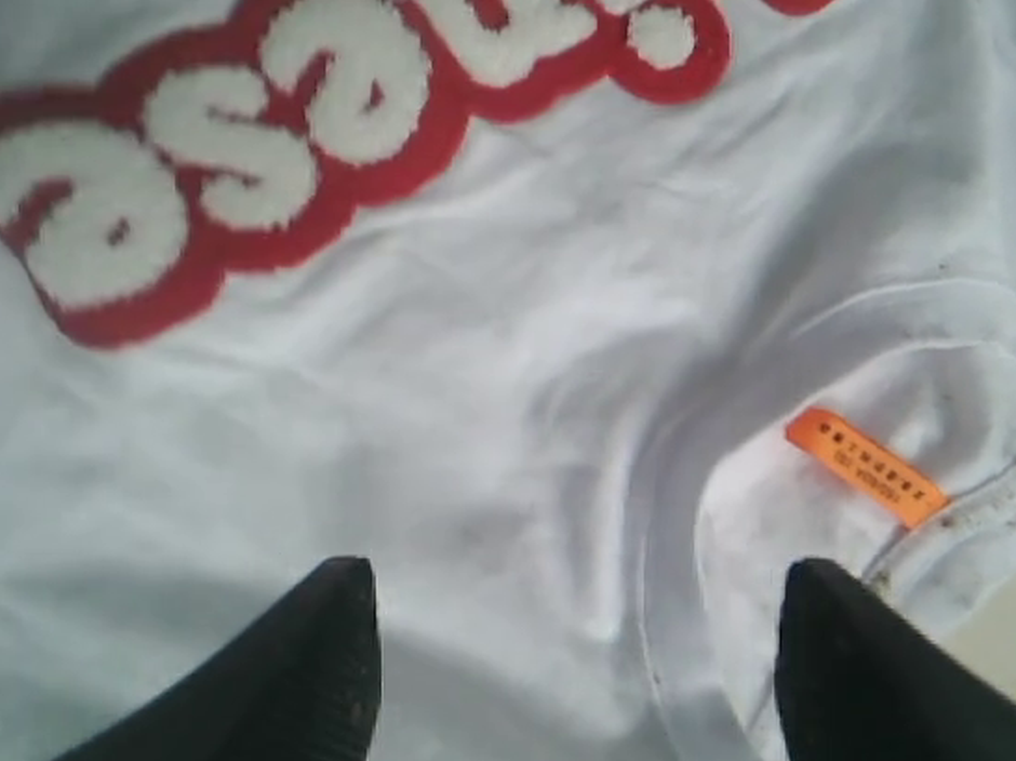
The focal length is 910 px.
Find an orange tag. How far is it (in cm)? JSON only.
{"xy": [858, 460], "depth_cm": 24.5}
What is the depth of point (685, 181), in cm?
25.5
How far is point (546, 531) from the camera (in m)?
0.233
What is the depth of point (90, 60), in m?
0.225
